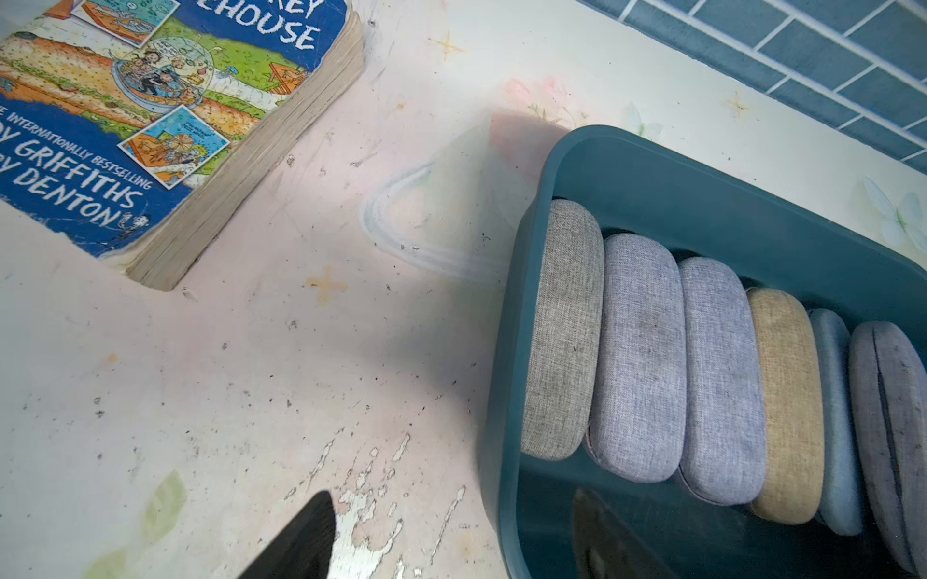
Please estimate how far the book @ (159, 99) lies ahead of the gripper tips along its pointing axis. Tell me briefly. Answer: 143 millimetres more.
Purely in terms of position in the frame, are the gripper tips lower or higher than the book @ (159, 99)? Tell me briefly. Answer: In the frame, the gripper tips appear lower than the book @ (159, 99).
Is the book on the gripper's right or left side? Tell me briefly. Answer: Pretty sure it's left.
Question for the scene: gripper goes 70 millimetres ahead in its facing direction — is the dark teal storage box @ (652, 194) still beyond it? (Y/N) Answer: Y
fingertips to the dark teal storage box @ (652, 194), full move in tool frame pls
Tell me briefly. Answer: You'd move 137 millimetres right, 51 millimetres up and 172 millimetres forward.
